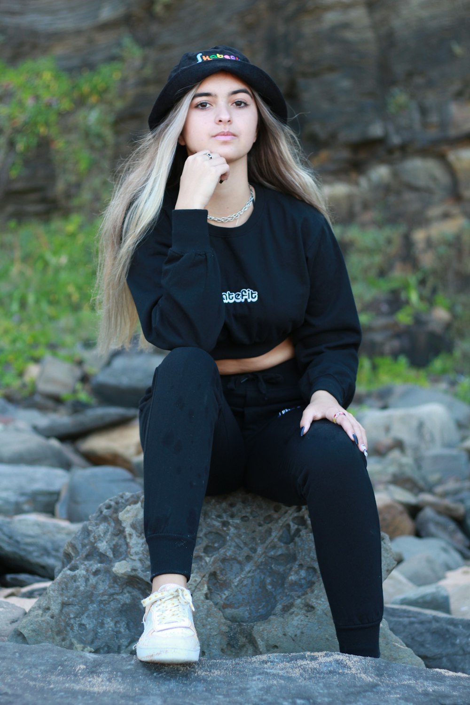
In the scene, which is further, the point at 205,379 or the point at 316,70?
the point at 316,70

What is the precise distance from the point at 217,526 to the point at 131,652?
0.46 m

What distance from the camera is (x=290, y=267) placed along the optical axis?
8.95ft

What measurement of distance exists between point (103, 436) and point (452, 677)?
4658 millimetres

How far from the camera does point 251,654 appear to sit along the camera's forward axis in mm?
2404

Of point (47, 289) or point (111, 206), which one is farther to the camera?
point (47, 289)

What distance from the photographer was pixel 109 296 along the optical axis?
284 cm

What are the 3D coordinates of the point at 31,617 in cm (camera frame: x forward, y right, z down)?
(242, -63, 82)

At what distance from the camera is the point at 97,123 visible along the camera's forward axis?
12.1m

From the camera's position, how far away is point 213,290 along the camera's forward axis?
2400mm

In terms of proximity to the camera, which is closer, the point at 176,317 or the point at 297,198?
the point at 176,317

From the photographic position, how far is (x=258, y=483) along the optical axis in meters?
2.45

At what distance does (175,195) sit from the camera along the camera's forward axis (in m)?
2.84

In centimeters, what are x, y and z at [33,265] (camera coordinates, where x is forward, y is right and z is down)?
(1104, -286, -123)

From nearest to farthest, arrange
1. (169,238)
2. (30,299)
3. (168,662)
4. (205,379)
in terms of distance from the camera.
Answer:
(168,662) < (205,379) < (169,238) < (30,299)

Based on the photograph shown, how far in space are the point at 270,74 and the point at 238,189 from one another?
9.05 metres

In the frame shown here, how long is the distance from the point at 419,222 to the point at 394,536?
7.14 m

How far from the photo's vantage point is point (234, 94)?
2.71 m

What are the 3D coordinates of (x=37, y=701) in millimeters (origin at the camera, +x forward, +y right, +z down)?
(1637, -414, 732)

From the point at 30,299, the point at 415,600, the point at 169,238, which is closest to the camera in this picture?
the point at 169,238

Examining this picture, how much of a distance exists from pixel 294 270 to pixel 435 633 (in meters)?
1.36

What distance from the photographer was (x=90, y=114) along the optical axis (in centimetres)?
1216

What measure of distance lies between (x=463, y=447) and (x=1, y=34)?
1001cm
